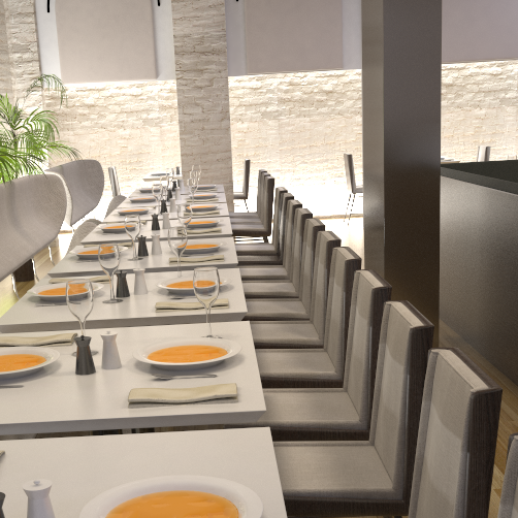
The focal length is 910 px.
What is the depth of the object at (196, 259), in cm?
459.2
